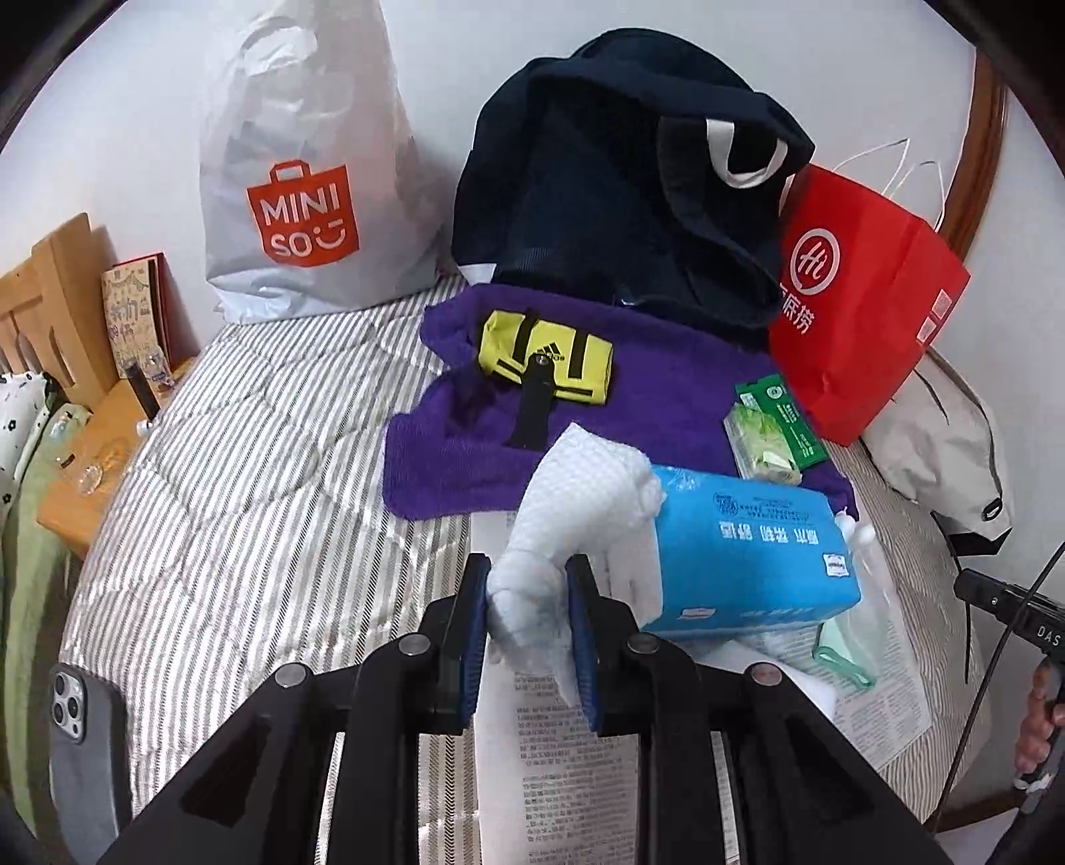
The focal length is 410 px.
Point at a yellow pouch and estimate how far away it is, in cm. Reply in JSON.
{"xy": [512, 337], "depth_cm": 32.2}
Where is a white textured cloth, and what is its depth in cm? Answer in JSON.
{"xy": [593, 494], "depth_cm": 12.3}
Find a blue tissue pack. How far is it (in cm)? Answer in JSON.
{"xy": [752, 553], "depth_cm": 18.5}
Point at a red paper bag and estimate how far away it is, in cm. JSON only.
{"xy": [845, 293], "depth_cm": 29.2}
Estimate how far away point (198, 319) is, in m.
0.484
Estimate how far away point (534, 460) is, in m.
0.231
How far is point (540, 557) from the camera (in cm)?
11.0
